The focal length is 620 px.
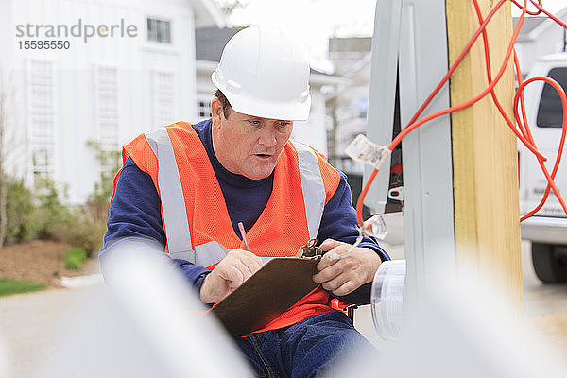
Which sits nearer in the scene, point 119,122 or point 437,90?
point 437,90

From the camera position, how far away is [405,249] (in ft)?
4.08

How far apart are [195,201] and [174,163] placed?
14 cm

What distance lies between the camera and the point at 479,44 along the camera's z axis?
3.85ft

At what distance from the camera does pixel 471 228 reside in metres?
1.17

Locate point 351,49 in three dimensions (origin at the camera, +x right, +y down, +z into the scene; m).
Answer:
(2.63, -5.43, 24.31)

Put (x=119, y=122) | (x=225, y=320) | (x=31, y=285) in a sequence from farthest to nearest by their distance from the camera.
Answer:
1. (x=119, y=122)
2. (x=31, y=285)
3. (x=225, y=320)

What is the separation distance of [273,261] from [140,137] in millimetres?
825

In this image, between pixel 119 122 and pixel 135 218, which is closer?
pixel 135 218

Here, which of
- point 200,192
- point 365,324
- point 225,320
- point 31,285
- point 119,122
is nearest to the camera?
point 225,320

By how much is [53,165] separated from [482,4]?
957 centimetres

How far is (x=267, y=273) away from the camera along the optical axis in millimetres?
1463

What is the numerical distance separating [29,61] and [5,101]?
0.72 meters

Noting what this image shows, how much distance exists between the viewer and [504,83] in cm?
128

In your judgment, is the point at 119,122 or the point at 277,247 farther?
the point at 119,122

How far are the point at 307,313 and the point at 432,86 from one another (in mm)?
960

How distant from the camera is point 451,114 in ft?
3.85

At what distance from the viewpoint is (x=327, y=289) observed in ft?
5.78

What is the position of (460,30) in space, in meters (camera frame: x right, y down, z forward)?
(0.33, -0.29, 1.16)

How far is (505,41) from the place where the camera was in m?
1.28

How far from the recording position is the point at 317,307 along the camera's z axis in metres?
1.95

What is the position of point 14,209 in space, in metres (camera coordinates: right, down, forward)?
(-3.79, 0.29, 8.78)

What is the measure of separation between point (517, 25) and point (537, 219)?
5.22m
